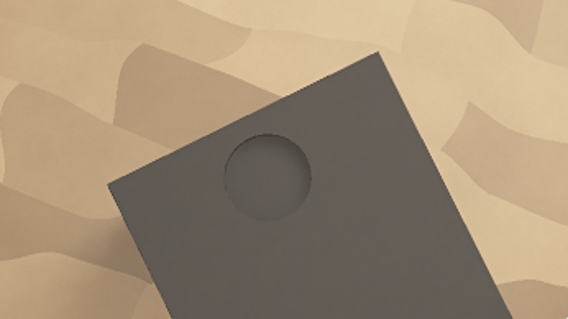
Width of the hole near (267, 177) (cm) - 4.1cm
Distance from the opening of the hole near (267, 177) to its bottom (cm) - 0.4cm
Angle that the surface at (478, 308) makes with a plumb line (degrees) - 90°
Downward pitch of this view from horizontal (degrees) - 81°
